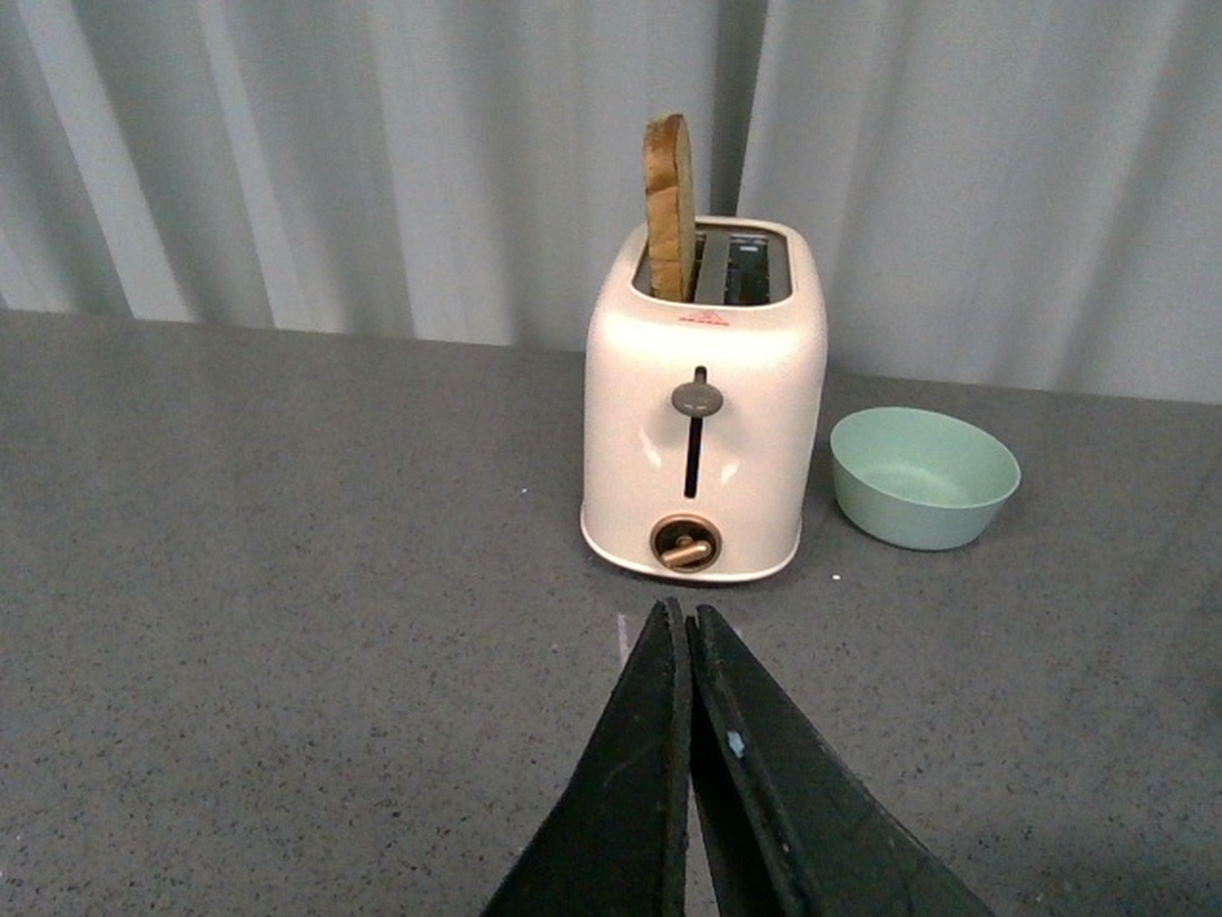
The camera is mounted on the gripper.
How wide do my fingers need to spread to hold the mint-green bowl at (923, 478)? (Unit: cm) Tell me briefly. About 11.4 cm.
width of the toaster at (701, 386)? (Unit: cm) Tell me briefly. The toaster at (701, 386): about 11.9 cm.
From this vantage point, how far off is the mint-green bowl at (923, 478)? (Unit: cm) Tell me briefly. That's 54.3 cm.
